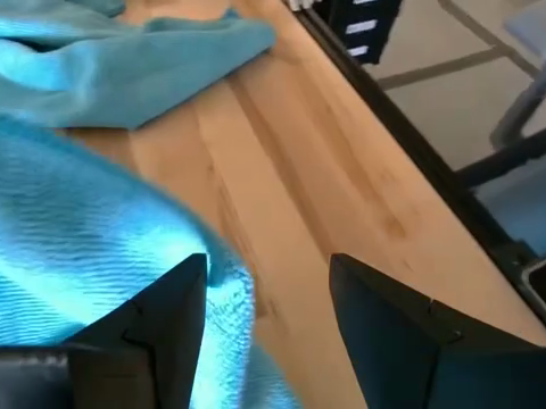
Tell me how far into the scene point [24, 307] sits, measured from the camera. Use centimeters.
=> 15.2 cm
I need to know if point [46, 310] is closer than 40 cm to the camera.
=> yes
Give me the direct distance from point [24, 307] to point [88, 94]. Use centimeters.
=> 17.9 cm
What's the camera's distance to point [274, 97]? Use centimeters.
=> 32.0 cm
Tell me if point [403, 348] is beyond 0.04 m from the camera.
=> yes
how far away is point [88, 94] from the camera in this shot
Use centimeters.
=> 27.1 cm
